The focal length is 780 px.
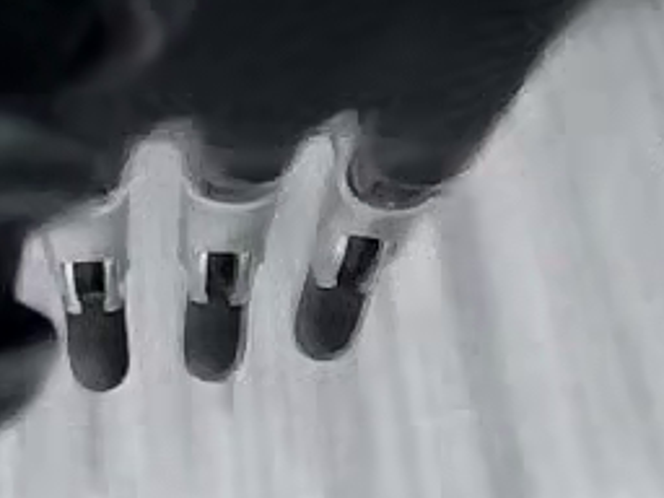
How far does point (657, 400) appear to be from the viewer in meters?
0.57

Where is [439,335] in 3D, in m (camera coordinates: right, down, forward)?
(0.081, 0.068, 0.625)

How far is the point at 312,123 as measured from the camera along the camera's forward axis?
7.5 cm

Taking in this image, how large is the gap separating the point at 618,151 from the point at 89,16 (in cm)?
66.2

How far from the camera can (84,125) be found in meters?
0.06

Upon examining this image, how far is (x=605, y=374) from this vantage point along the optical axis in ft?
1.92

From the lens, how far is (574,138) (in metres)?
0.69

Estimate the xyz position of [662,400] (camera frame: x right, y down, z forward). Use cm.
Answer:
(21.7, 10.5, 56.9)

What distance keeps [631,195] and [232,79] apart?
0.63m

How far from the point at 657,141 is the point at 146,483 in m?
0.47

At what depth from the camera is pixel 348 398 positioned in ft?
2.01

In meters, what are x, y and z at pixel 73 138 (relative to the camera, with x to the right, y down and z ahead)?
(-0.019, -0.008, 0.057)

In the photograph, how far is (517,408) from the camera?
585 mm

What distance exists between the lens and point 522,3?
2.92 inches

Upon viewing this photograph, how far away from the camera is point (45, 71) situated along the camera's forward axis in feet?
0.17
